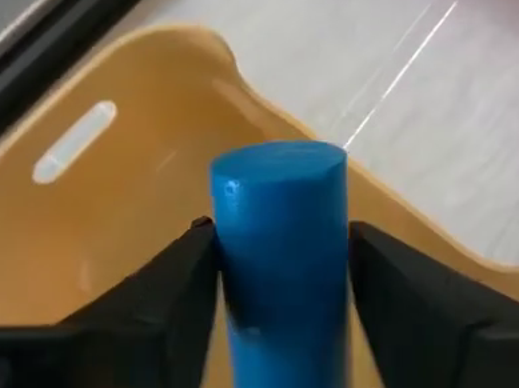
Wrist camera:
Q: in the tool frame, how should the end effector translate to align with the tray at (28, 239)? Answer: Left 7 centimeters and down 1 centimeter
Give me the range from the camera to the blue block at (280, 251). Answer: 8 centimeters
What's the camera's distance to the tray at (28, 239)? Answer: 13 centimeters
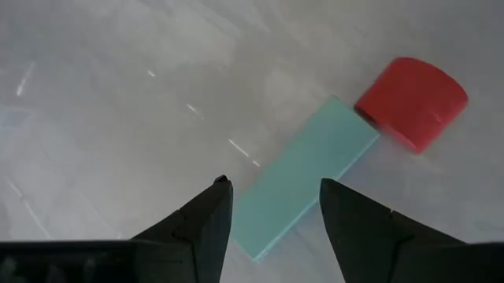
Q: in the tool frame, how should the end effector translate to align with the pale mint bar at (315, 166)? Answer: Right 2 centimeters and up 0 centimeters
Give me the range from the camera to the pale mint bar at (315, 166). Answer: 12 centimeters
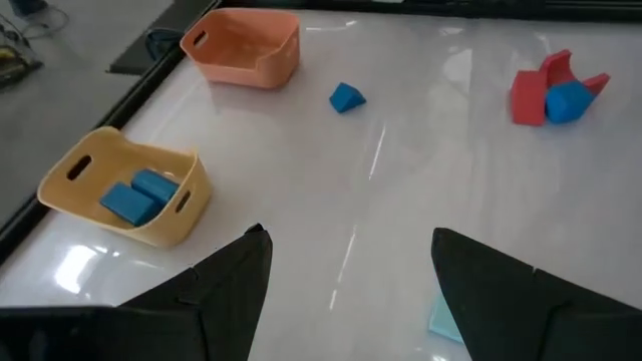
Give me the range from the camera to the yellow tray at (186, 201). Answer: 32 centimeters
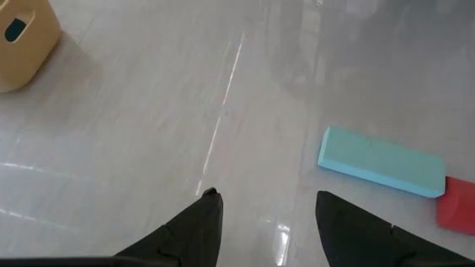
Give me the range from the camera to the red block at (468, 206). Answer: 19 centimeters
